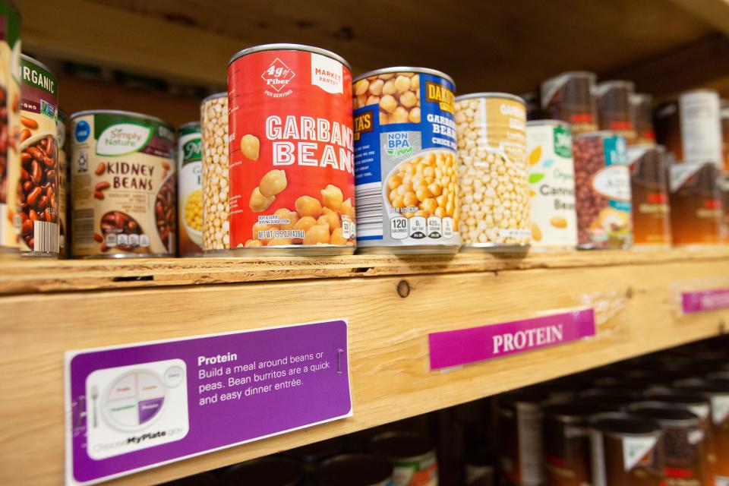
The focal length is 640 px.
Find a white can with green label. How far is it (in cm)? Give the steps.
Pixel: (189, 190)
Endpoints: (189, 123), (190, 255)
Span in pixels = √((190 - 189)² + (255 - 123)²) = 132 px
Real span ≈ 9.6 cm
Depth = focal length × real span / span in pixels = 640 × 9.6 / 132 = 46.5 cm
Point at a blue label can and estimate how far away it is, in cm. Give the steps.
Pixel: (405, 161)
Endpoints: (401, 67), (410, 252)
Span in pixels = √((410 - 401)² + (252 - 67)²) = 185 px
Real span ≈ 11.8 cm
Depth = focal length × real span / span in pixels = 640 × 11.8 / 185 = 40.8 cm
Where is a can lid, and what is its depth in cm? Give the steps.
Pixel: (288, 48)
Endpoints: (238, 51), (351, 66)
Span in pixels = √((351 - 238)² + (66 - 51)²) = 114 px
Real span ≈ 6.5 cm
Depth = focal length × real span / span in pixels = 640 × 6.5 / 114 = 36.5 cm
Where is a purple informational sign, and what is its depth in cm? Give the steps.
Pixel: (509, 337)
Endpoints: (431, 352), (594, 322)
Span in pixels = √((594 - 431)² + (352 - 322)²) = 166 px
Real span ≈ 12.0 cm
Depth = focal length × real span / span in pixels = 640 × 12.0 / 166 = 46.3 cm
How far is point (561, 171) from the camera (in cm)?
52.4
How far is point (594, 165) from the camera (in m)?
0.564
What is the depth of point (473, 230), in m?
0.454
